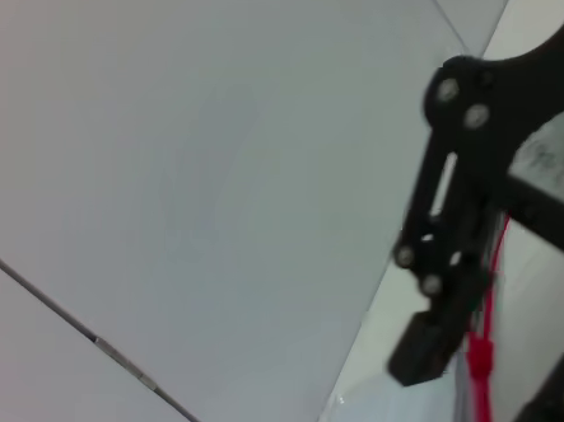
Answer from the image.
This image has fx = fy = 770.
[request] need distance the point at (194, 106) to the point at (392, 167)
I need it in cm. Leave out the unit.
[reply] 18.5
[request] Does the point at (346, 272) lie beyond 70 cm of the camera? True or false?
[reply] false
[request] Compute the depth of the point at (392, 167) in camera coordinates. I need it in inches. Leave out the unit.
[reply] 22.9
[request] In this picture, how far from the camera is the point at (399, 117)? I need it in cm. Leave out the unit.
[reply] 59.5
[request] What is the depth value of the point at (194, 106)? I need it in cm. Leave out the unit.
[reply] 45.9
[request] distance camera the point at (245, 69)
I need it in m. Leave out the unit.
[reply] 0.490
